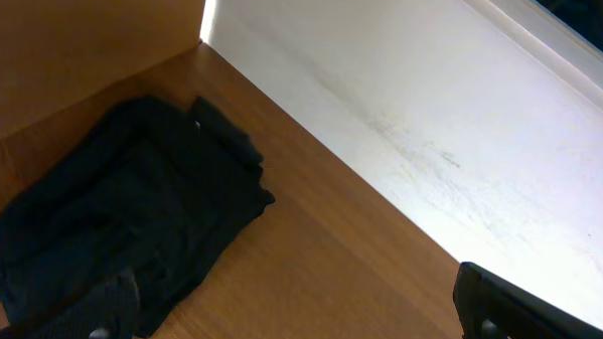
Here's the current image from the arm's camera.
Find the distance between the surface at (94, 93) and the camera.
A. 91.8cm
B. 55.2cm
B
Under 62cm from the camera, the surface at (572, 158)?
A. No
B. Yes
B
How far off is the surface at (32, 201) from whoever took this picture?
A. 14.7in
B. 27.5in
A
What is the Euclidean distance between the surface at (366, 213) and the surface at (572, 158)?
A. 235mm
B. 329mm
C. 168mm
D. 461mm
B
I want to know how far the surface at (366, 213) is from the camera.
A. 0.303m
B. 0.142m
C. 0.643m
C
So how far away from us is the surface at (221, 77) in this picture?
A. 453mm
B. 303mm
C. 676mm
C
